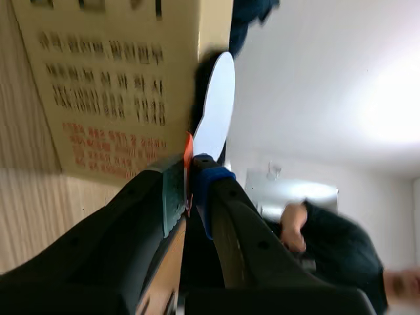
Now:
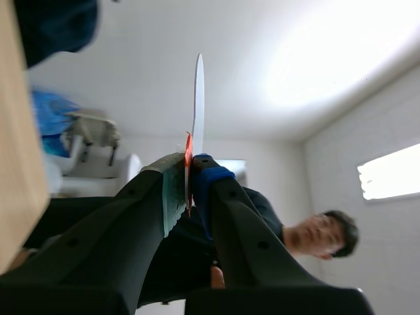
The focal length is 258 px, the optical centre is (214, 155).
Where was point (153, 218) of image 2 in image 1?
on the gripper
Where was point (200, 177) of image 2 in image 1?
on the gripper
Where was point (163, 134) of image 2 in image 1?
[255, 148]
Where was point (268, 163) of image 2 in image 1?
[363, 195]
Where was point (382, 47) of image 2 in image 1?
out of view
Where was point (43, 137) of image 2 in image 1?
hidden
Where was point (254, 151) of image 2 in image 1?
[349, 181]
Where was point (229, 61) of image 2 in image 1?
[341, 83]
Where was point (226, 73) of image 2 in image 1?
[336, 95]
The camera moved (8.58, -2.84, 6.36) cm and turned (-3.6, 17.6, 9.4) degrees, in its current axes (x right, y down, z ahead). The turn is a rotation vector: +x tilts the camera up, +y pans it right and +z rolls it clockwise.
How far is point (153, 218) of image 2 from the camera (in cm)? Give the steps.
Match in image 1: it moves with the camera, so can't triangulate
Depth ≈ 9.2 cm
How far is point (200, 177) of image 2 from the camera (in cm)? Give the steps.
Match in image 1: it moves with the camera, so can't triangulate
Depth ≈ 10.5 cm
